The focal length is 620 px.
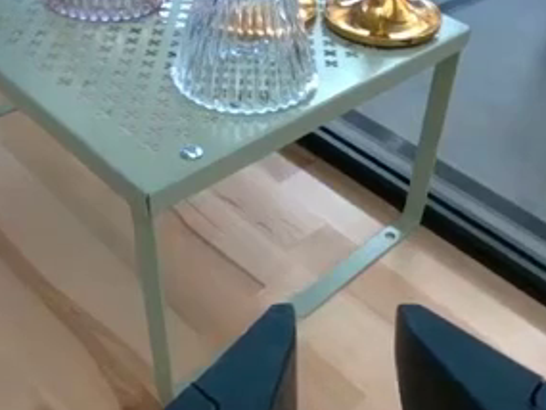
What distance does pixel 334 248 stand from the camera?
17.00 inches

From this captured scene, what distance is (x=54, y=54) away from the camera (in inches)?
12.09

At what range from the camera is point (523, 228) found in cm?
172.7

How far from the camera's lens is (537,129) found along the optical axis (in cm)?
210.8

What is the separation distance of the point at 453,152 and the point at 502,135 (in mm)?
224

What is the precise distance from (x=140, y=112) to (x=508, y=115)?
2.101 m

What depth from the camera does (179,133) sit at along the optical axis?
265mm

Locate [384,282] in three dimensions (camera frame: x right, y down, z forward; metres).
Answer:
(0.075, 0.052, 0.411)

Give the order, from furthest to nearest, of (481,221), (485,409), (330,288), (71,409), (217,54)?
(481,221) → (330,288) → (71,409) → (217,54) → (485,409)

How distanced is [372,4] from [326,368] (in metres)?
0.205

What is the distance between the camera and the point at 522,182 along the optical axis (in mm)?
1888

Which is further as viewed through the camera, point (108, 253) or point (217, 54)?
point (108, 253)

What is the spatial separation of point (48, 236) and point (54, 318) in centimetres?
7.1

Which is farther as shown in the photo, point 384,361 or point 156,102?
point 384,361

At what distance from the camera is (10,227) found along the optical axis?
16.89 inches

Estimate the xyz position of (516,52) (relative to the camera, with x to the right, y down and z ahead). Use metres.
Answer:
(0.993, -0.620, 2.513)

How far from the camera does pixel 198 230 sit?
1.433 ft

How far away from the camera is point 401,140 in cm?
200.3

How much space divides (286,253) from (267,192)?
64mm

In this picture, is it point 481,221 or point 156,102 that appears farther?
point 481,221

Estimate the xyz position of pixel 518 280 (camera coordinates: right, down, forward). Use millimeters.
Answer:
(166, 51, 412)

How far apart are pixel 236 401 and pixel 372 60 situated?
0.278 meters

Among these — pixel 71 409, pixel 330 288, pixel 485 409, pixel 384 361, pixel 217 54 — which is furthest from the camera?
pixel 330 288
